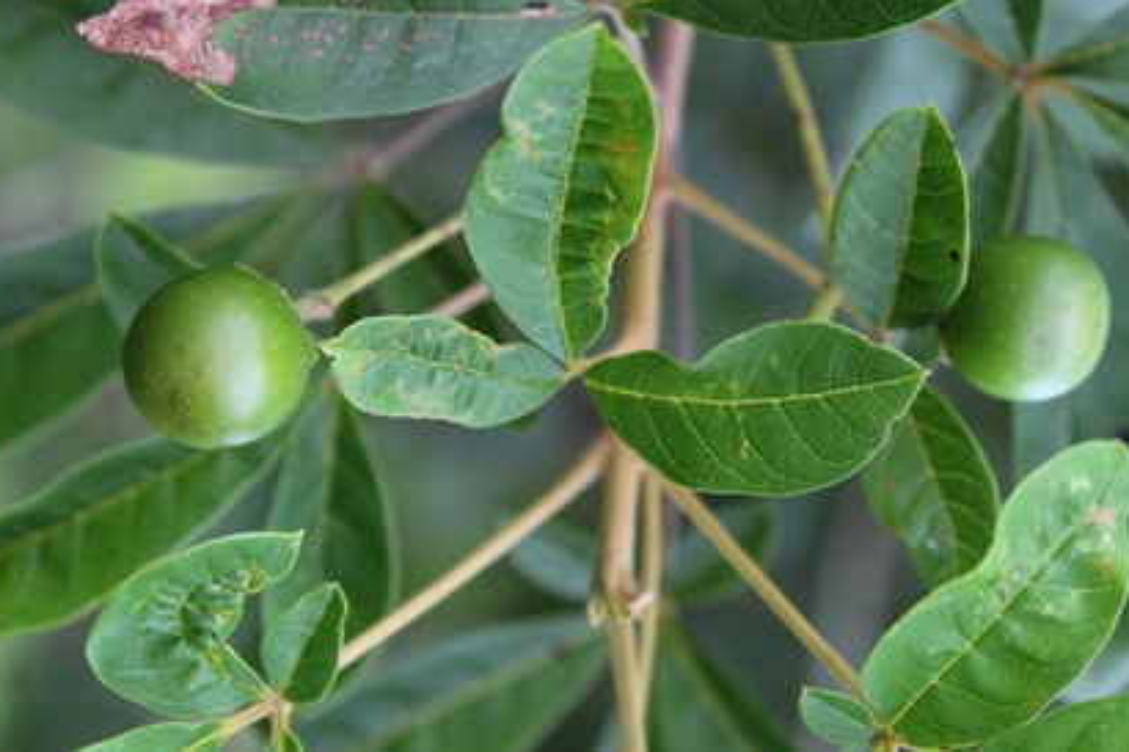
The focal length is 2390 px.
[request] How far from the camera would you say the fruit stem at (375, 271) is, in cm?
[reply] Approximately 27.1 centimetres.
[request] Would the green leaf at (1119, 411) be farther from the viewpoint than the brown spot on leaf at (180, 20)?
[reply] Yep.
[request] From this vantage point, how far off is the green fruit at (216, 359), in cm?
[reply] Approximately 25.6 centimetres.
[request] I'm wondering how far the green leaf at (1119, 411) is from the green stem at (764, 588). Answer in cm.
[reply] Approximately 8.3 centimetres.
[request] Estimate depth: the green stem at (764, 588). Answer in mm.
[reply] Approximately 266 millimetres.
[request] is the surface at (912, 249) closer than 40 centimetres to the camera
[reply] Yep.
